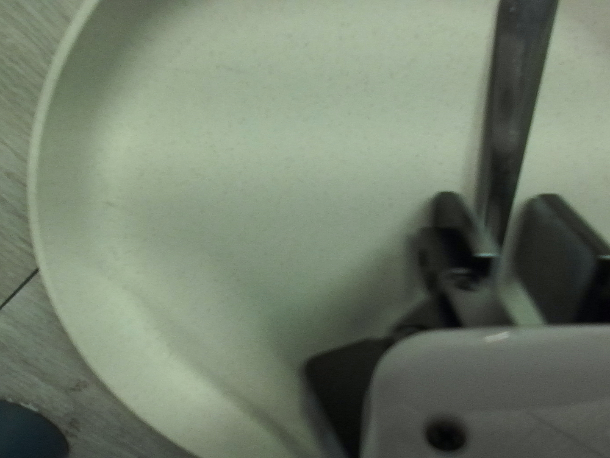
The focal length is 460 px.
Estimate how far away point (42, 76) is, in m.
0.137
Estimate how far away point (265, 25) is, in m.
0.124
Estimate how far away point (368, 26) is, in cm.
12.4
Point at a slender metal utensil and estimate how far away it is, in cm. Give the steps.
Position in the image: (514, 75)
Endpoints: (485, 113), (531, 123)
Size in the image = √((531 − 485)² + (123 − 113)²) = 47 px
True size ≈ 1.4 cm
Depth = focal length × true size / size in the image = 460 × 1.4 / 47 = 13.7 cm
